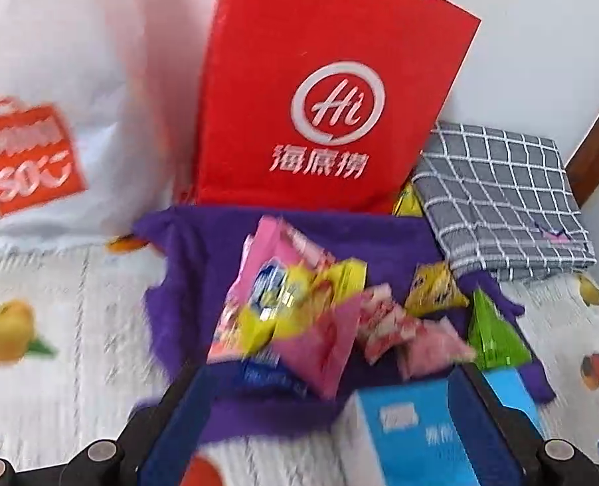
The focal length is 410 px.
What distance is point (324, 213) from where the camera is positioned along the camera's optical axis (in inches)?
16.60

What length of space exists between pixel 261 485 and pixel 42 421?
165 mm

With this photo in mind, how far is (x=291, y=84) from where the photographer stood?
0.32m

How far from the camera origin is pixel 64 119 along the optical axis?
0.25 metres

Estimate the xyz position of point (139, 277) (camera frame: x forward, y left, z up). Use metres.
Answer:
(0.348, 0.144, -0.030)

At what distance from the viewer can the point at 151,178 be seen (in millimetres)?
350

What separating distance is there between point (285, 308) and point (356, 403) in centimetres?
7.8

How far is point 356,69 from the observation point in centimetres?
32.5

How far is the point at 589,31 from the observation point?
45.1 cm

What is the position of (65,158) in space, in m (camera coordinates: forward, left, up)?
(0.278, 0.184, 0.067)

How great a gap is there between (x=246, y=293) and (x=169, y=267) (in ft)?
0.26

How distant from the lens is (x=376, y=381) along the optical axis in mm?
325

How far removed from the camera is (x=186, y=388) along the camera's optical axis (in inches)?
3.84

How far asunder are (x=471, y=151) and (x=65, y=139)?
0.50 meters

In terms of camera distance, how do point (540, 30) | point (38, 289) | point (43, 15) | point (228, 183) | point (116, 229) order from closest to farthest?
point (43, 15)
point (38, 289)
point (116, 229)
point (228, 183)
point (540, 30)

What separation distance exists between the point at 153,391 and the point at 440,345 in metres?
0.24

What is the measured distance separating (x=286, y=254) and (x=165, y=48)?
10.25 inches

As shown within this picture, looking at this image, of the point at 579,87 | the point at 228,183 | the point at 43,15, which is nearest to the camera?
the point at 43,15

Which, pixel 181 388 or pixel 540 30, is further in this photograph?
pixel 540 30

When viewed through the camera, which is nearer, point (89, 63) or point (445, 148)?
point (89, 63)

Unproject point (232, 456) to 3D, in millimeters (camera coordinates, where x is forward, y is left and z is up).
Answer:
(256, 50, -149)

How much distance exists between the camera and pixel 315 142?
14.72 inches

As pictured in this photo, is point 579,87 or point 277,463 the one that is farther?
point 579,87
